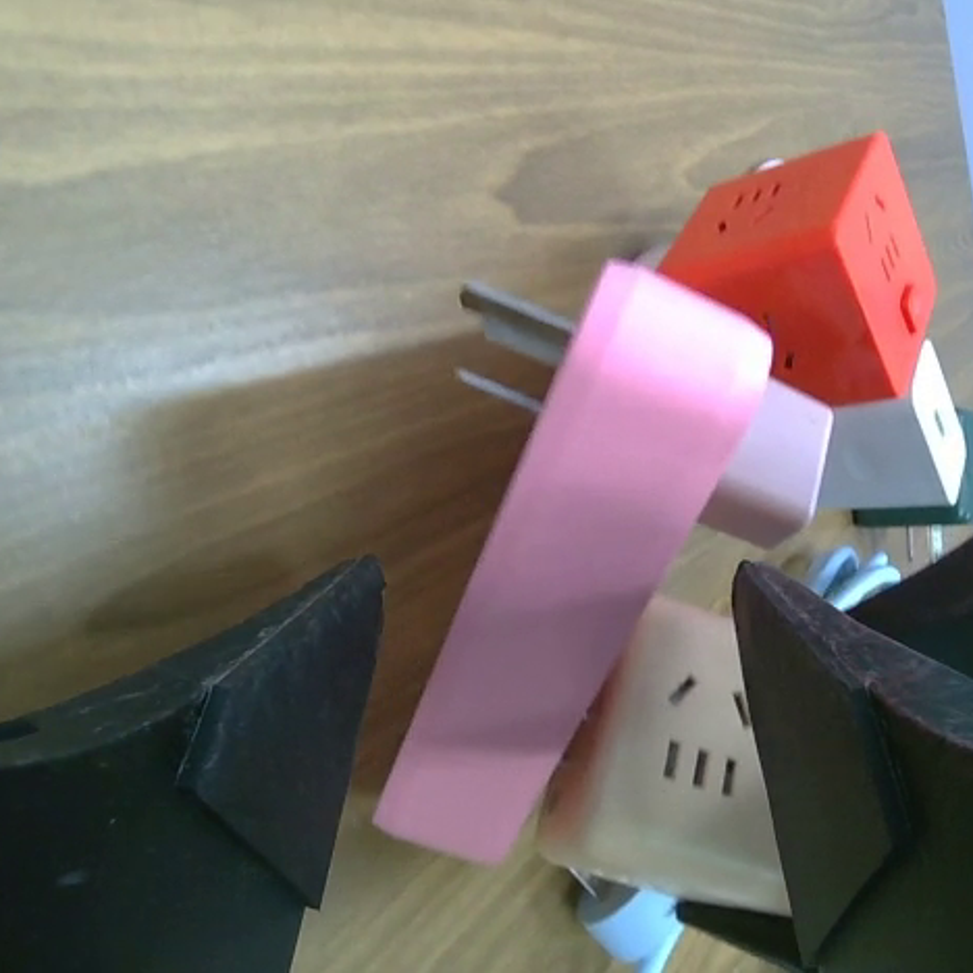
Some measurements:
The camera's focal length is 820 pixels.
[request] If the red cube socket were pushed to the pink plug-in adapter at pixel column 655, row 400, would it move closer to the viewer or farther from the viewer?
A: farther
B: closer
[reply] B
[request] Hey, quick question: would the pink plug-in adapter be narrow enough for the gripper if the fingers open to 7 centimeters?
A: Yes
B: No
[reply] A
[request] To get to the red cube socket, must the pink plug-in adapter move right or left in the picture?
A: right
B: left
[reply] A
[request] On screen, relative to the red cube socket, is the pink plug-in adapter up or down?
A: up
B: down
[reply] B
